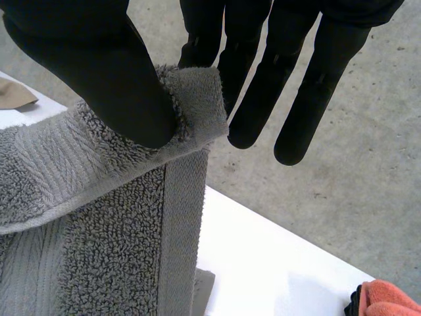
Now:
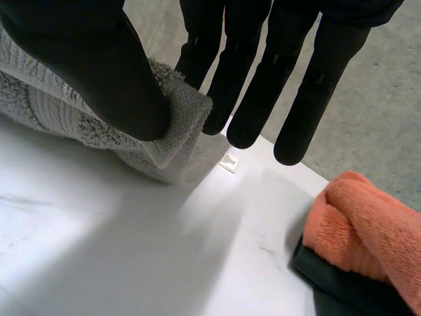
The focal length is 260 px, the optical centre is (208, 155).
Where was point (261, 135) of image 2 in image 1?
[271, 220]
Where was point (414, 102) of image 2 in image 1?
[412, 181]
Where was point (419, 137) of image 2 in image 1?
out of view
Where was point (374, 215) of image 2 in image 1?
out of view
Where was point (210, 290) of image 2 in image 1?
out of view
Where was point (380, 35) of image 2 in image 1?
[370, 125]
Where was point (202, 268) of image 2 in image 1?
out of view
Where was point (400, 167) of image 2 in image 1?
[413, 243]
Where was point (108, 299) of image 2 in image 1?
out of view
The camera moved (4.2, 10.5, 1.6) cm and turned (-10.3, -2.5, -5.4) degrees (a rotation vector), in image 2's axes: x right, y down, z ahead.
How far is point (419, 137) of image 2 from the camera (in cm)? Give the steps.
Match in image 1: out of view, so can't triangulate
Estimated depth ≈ 51.9 cm
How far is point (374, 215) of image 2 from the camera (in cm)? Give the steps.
Match in image 1: out of view, so can't triangulate
Estimated depth ≈ 19.9 cm
